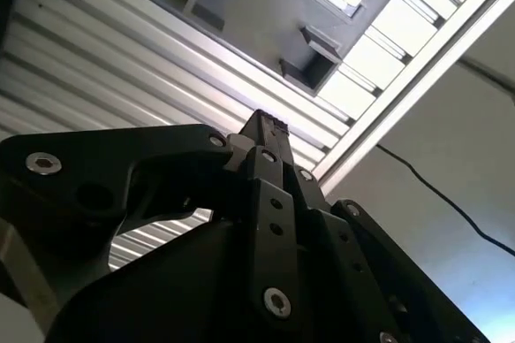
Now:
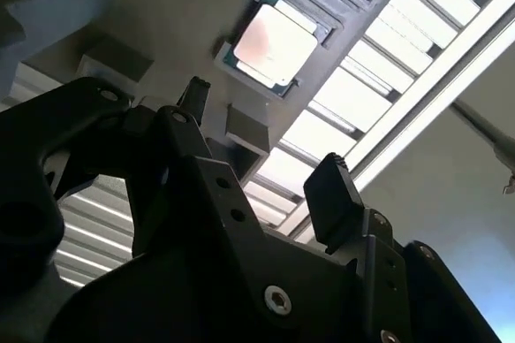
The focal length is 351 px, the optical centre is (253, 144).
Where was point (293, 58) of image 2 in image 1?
out of view
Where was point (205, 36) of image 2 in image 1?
out of view
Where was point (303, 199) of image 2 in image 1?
[355, 122]
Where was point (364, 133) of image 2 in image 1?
[411, 58]
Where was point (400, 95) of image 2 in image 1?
[445, 21]
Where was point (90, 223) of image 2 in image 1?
hidden
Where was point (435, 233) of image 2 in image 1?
[442, 217]
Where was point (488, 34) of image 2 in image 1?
out of view
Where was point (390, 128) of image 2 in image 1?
[434, 53]
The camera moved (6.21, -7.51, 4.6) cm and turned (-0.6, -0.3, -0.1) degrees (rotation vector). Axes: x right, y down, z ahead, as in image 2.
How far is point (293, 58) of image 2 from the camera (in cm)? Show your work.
Same point in image 1: out of view, so can't triangulate
Estimated depth ≈ 22.0 cm
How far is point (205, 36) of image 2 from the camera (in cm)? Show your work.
Same point in image 1: out of view, so can't triangulate
Estimated depth ≈ 22.6 cm
